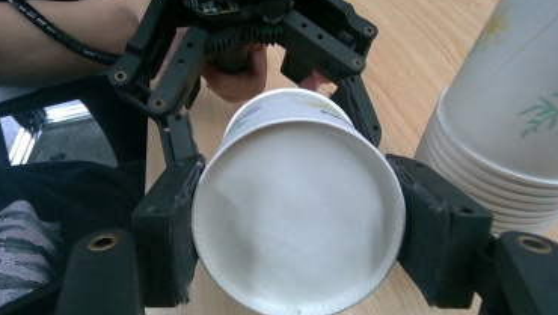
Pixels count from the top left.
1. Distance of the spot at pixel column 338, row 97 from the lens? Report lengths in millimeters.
175 mm
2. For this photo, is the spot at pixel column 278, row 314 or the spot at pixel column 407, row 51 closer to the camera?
the spot at pixel column 278, row 314
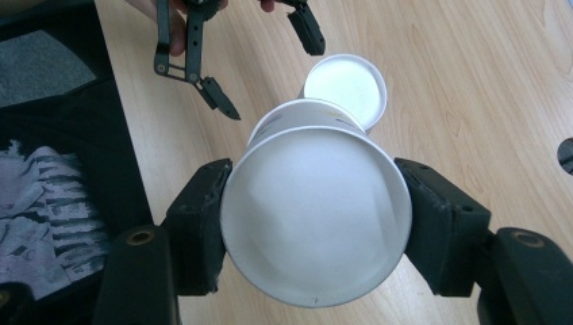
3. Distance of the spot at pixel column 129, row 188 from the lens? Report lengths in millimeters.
382 mm
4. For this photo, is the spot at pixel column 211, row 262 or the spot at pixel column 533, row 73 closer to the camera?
the spot at pixel column 211, row 262
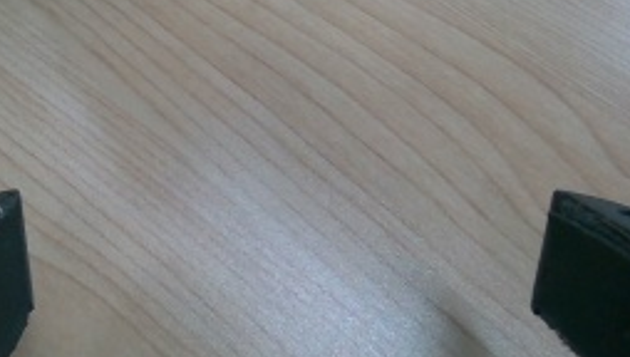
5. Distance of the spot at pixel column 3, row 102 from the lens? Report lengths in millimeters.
129 mm
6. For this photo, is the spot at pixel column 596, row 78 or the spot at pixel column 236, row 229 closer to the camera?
the spot at pixel column 236, row 229
